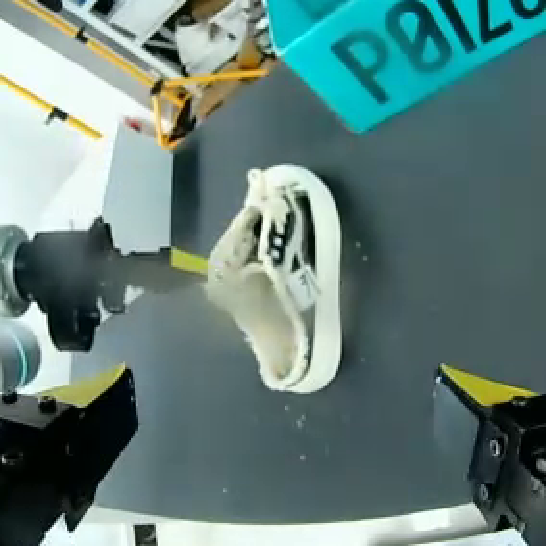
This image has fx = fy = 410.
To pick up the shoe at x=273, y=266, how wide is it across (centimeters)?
12.9 cm.

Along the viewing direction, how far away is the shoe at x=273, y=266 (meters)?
0.368 m.

